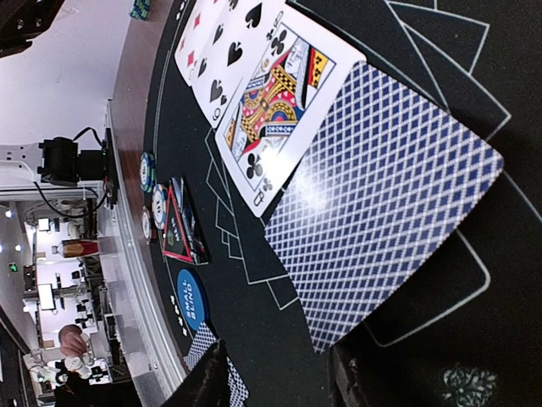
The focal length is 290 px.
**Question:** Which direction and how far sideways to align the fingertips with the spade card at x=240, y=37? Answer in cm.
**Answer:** 2.1 centimeters left.

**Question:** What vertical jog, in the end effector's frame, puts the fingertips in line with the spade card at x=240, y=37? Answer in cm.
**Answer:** 11.3 centimeters up.

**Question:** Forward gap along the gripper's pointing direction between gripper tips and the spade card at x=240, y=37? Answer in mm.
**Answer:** 100 millimeters.

